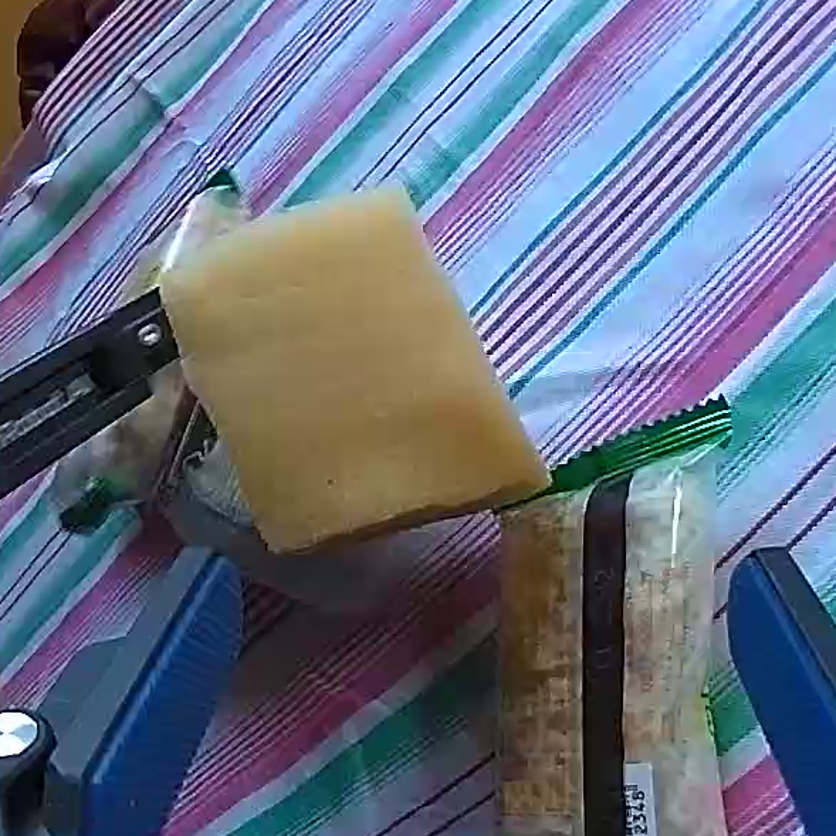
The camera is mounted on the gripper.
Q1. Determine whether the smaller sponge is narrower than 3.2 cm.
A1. no

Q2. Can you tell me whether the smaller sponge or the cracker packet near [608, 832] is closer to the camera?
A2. cracker packet

